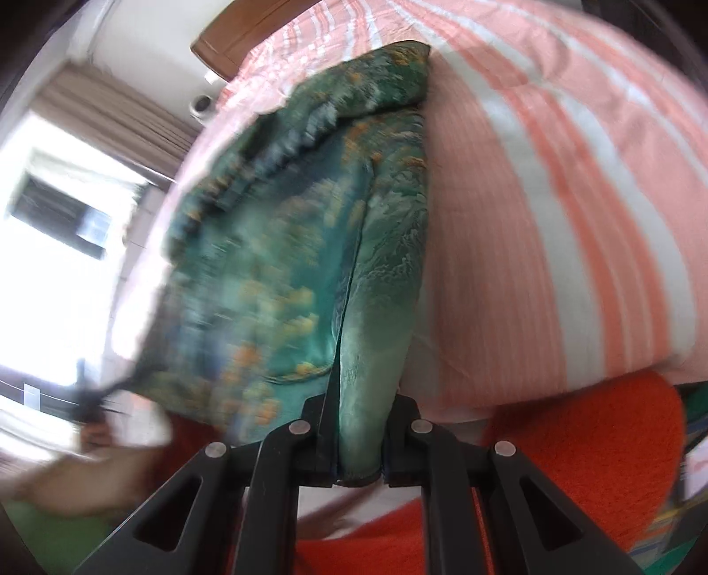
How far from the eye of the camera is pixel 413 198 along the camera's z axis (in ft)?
0.525

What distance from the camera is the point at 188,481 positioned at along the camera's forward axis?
51 millimetres

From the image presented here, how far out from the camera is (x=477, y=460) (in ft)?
0.210

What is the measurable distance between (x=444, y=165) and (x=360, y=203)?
86 mm

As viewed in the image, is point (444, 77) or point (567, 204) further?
point (444, 77)

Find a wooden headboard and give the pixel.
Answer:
[248,31]

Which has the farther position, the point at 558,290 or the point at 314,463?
the point at 558,290

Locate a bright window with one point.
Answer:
(58,212)

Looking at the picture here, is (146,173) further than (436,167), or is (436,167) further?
(146,173)

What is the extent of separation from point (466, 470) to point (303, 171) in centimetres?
29.9

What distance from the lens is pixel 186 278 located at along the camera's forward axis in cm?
38.8

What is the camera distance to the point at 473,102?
21.1 centimetres

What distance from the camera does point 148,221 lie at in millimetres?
1796

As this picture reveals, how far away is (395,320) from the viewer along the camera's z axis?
98 millimetres

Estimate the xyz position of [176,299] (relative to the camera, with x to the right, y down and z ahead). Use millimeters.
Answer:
(-296, -9, 391)

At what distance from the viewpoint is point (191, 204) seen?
384 millimetres

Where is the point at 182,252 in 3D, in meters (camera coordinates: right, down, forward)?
(-0.310, -0.094, 0.420)

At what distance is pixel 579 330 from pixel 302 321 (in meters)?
0.190

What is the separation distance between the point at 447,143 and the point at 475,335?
17.4cm
